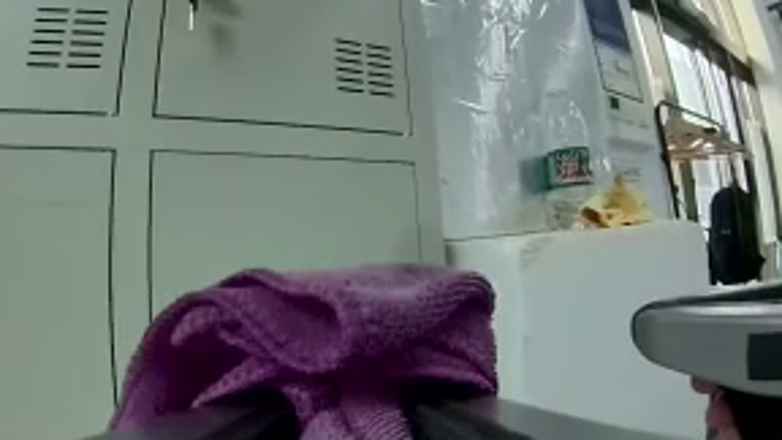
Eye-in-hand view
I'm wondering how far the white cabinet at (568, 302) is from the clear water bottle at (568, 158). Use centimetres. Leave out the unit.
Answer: 23.3
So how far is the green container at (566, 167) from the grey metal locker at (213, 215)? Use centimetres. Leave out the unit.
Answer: 47.9
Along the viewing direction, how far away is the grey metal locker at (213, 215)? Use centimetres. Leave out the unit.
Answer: 34.2
